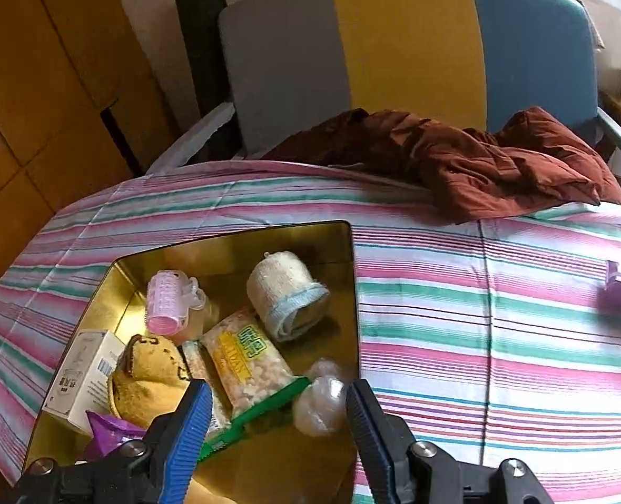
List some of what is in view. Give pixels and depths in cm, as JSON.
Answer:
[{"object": "rumpled maroon garment", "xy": [470, 159], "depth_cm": 33.1}, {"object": "worktop", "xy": [496, 332], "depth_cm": 23.5}]

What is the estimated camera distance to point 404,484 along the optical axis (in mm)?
63

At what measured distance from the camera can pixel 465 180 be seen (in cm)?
32.1

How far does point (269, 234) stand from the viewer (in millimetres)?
306

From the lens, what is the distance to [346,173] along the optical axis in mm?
429

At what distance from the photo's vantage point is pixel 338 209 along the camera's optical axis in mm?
388

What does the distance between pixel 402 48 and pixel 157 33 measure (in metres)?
1.027

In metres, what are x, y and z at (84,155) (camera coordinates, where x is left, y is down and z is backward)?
(0.784, -0.381, -0.917)

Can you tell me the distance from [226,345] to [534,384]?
0.836 ft

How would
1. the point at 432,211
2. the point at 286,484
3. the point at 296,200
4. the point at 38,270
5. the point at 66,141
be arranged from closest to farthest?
the point at 286,484
the point at 432,211
the point at 296,200
the point at 38,270
the point at 66,141

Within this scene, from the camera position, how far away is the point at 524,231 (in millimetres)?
312

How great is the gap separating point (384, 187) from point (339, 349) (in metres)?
0.231

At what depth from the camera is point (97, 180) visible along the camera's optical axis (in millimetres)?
980

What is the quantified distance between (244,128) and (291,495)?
103.1 cm

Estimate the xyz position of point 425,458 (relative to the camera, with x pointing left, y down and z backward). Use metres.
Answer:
(-0.032, 0.052, -0.069)

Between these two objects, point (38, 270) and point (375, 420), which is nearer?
point (375, 420)

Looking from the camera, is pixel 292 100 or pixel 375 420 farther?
pixel 292 100

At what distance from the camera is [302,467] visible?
0.188m
